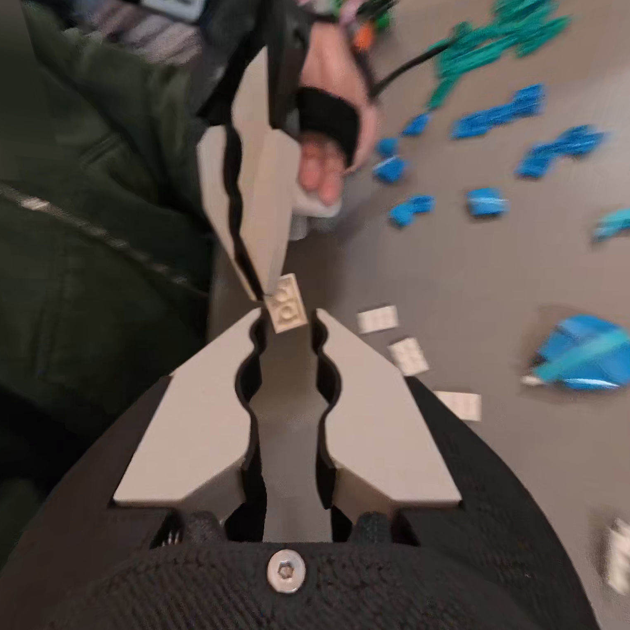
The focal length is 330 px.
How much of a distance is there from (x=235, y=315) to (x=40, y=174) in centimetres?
19.2

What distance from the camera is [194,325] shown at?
0.37 meters

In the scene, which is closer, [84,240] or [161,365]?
[84,240]

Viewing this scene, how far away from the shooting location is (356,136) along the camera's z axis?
18.4 cm

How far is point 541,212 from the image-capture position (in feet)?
0.79

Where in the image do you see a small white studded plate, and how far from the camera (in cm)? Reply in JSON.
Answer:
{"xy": [287, 305], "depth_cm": 15.3}

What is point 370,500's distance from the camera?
64 millimetres

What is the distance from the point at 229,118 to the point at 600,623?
311 millimetres

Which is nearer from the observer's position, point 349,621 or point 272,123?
point 349,621

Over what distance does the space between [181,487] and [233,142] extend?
0.16 metres

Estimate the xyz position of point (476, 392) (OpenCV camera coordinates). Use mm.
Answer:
(100, 50, 212)

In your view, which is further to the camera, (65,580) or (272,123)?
(272,123)

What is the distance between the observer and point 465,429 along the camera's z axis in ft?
0.26

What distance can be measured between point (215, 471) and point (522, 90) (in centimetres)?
33.4

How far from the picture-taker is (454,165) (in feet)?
0.91

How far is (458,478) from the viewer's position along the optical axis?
0.221 feet

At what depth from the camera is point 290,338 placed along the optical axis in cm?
27.7

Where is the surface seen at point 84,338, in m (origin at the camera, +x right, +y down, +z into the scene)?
(-0.193, 0.021, 0.262)
